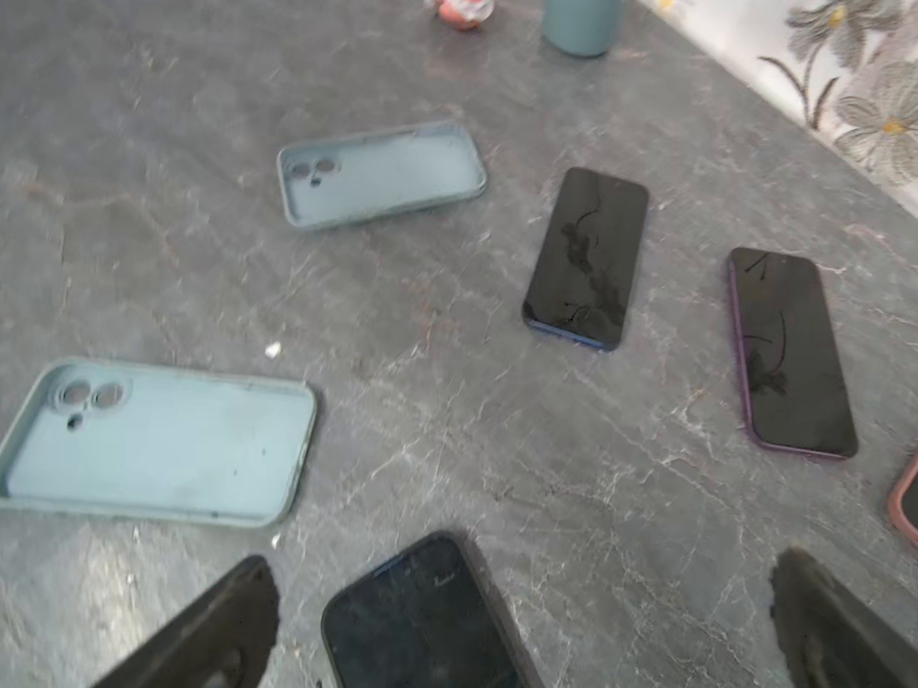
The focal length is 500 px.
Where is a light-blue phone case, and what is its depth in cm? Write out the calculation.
Pixel: (352, 179)
Opposite edges: (282, 190), (479, 157)
Size in the image = sqrt((479 - 282)**2 + (190 - 157)**2) = 200 px
Physical size ~ 15.4 cm
Distance from the camera = focal length * physical size / size in the image = 500 * 15.4 / 200 = 38.5 cm
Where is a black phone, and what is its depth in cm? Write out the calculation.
Pixel: (579, 292)
Opposite edges: (543, 243), (635, 270)
Size in the image = sqrt((635 - 543)**2 + (270 - 243)**2) = 96 px
Physical size ~ 7.0 cm
Distance from the camera = focal length * physical size / size in the image = 500 * 7.0 / 96 = 36.5 cm
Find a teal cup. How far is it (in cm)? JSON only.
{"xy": [584, 9], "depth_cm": 46.3}
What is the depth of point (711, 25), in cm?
57.1
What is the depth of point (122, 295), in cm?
32.0
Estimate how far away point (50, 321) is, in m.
0.306
